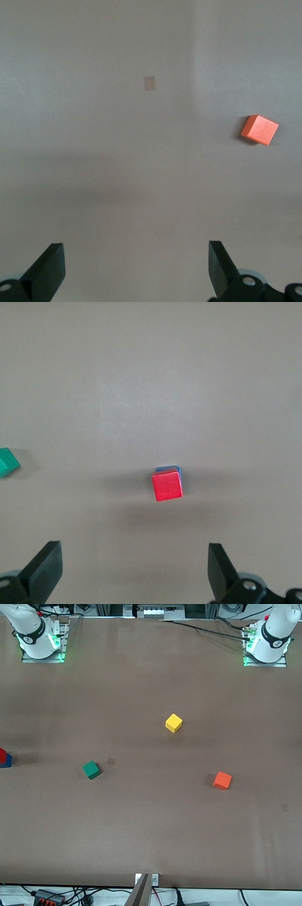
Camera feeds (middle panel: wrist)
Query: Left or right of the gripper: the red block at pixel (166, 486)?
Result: Right
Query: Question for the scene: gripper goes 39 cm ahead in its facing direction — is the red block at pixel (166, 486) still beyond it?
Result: No
